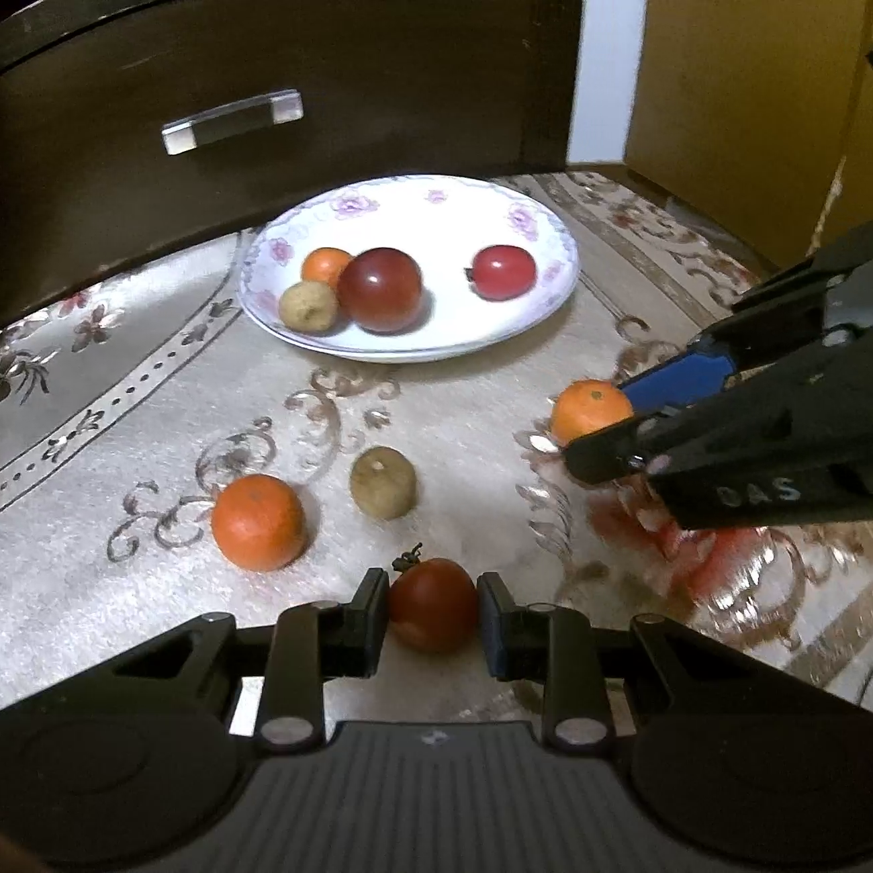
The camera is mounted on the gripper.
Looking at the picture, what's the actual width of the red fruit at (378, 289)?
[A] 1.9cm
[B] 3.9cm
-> [B]
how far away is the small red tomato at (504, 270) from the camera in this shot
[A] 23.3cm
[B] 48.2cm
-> [A]
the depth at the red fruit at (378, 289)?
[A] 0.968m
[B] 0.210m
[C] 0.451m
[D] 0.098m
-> [B]
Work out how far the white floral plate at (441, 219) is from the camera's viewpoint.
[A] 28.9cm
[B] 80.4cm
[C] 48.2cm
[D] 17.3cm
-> [A]
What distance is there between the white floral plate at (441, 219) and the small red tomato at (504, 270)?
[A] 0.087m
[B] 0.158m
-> [A]
